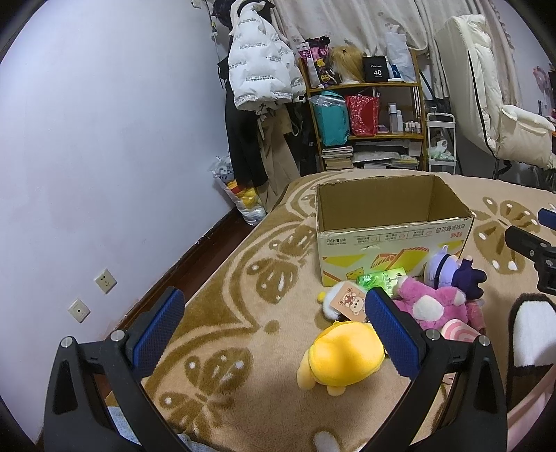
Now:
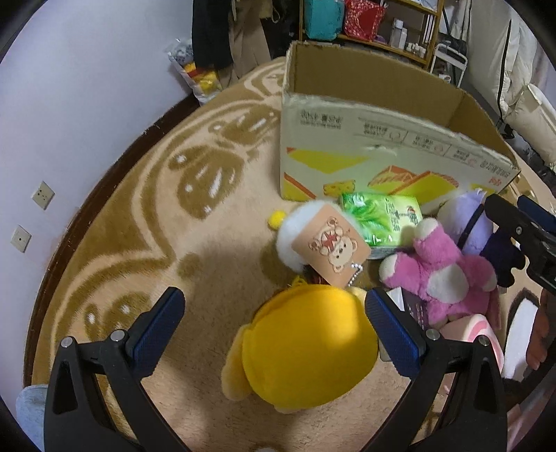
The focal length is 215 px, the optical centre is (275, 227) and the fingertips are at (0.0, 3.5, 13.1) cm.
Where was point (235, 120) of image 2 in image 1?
[286, 239]
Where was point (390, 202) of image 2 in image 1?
[385, 274]
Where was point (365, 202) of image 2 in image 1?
[370, 278]
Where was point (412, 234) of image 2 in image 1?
[399, 288]
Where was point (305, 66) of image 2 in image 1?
[327, 202]
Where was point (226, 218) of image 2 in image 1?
[291, 301]
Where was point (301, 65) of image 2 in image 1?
[325, 202]
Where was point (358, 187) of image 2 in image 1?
[365, 271]
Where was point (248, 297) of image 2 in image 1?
[310, 339]
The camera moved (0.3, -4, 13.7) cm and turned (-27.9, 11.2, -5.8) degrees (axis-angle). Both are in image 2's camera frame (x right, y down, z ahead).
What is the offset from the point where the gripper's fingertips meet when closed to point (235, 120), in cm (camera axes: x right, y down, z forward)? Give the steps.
Same point in image 1: (286, 239)
Lens distortion: too large to triangulate
Depth by eye: about 27.8 cm
Right of the camera: about -5.7 cm
Down from the camera: about -15.3 cm
From the fingertips = (right, down, depth) - fingertips = (-5.7, -15.3, 27.8) - (0.0, 3.5, 13.1) = (-5.7, -18.8, 14.7) cm
Is that point where the fingertips would close? no
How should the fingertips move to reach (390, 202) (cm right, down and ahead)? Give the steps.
Same point in image 1: (385, 274)
Lens distortion: too large to triangulate
Depth by eye: about 16.5 cm
Right of the camera: about 9.9 cm
Down from the camera: about -2.1 cm
From the fingertips = (right, down, depth) - fingertips = (9.9, -2.1, 16.5) - (0.0, 3.5, 13.1) = (9.9, -5.6, 3.4) cm
Is that point where the fingertips would close? no
